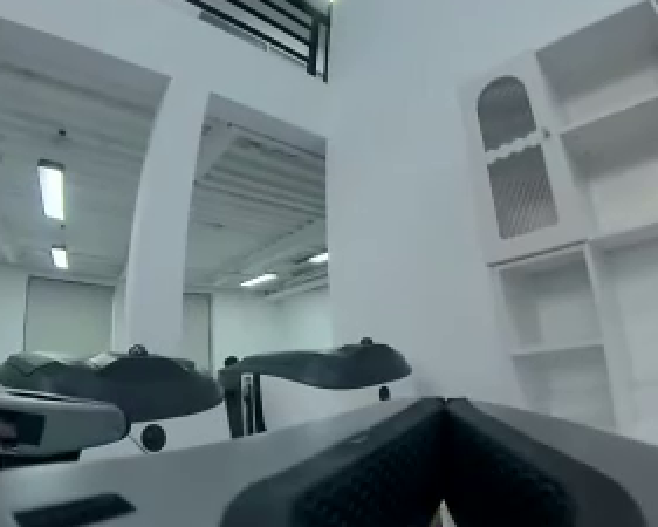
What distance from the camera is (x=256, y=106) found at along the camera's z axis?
201.3 centimetres

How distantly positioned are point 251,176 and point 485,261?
2.741 meters

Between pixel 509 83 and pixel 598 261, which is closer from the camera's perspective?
pixel 598 261

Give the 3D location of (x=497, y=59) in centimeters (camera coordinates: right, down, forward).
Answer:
(66.6, -87.3, 122.2)

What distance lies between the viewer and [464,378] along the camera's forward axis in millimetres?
1249

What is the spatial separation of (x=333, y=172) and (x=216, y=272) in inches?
197.41

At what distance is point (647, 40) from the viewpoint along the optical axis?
662mm

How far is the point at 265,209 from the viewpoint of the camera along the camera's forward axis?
4006 millimetres

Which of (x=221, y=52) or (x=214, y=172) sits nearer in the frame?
(x=221, y=52)

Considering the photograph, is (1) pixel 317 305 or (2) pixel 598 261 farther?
(1) pixel 317 305

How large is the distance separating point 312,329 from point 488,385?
5060 millimetres

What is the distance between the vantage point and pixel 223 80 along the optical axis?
6.284ft

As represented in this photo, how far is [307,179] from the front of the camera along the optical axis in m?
3.298

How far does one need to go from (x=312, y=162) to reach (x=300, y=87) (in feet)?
2.695

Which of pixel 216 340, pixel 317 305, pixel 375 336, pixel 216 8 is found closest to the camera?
pixel 375 336

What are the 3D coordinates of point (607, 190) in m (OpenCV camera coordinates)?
(0.844, -0.216, 0.841)

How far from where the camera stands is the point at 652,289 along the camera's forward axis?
71.9 cm

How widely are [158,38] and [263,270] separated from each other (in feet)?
16.005

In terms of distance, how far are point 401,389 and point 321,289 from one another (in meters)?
4.791

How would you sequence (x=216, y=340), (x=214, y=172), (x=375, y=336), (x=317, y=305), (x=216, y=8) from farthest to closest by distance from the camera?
(x=216, y=340), (x=317, y=305), (x=214, y=172), (x=216, y=8), (x=375, y=336)

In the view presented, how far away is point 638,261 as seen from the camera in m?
0.758

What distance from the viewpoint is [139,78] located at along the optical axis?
1.763 metres

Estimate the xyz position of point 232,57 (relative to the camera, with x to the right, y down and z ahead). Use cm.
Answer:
(-63.1, -118.1, 197.0)
